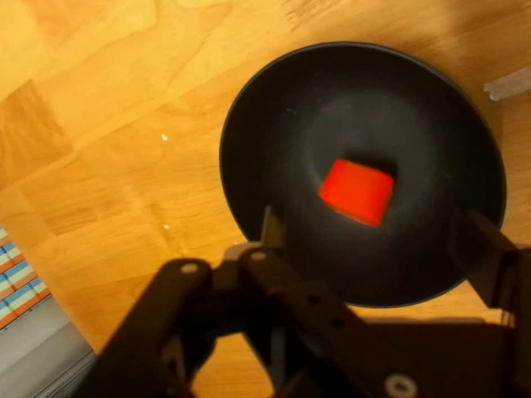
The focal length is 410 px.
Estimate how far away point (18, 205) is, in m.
0.502
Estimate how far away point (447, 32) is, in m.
0.243
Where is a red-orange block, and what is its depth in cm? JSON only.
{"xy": [358, 191], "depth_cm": 25.3}
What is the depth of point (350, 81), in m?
0.269
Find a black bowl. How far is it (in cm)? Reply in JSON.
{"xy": [415, 123], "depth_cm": 27.3}
